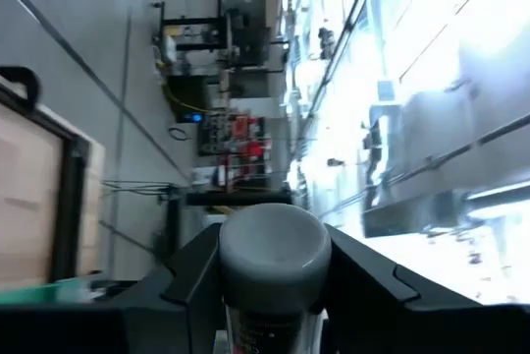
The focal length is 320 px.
Q: What is the depth value of the grey cap? Roughly is fine. Don't use digits.
A: nine centimetres
